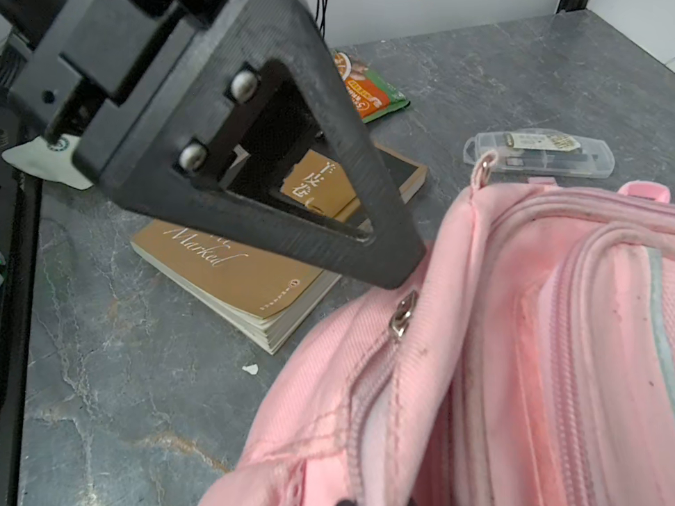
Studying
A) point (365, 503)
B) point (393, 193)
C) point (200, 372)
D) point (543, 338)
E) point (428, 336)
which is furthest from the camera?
point (200, 372)

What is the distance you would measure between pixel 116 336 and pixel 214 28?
274 mm

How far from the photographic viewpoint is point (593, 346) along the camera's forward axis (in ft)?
0.498

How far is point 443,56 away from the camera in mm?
565

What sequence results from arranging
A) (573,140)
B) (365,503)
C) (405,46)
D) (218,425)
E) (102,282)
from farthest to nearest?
(405,46), (573,140), (102,282), (218,425), (365,503)

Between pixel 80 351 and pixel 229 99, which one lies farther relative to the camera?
pixel 80 351

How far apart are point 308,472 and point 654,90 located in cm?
61.4

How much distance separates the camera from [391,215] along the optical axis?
0.416ft

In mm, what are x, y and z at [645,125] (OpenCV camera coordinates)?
(337, -130, 485)

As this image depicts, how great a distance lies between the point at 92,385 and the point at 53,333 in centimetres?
5.2

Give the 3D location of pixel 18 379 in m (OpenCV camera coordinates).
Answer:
(-0.203, 0.076, 0.314)

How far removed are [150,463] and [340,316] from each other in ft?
0.679

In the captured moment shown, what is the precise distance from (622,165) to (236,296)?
389 millimetres

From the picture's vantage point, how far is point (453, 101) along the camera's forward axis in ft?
1.666

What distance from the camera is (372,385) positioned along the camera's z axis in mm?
107

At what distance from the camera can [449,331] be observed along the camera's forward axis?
0.351ft

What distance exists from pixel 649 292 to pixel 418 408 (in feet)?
0.461

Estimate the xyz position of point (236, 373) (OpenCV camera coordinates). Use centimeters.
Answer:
(-6.6, 7.5, 31.5)

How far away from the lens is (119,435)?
11.49 inches

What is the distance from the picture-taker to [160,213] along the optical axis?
0.121 metres

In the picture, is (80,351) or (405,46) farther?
(405,46)

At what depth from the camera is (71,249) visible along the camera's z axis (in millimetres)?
381
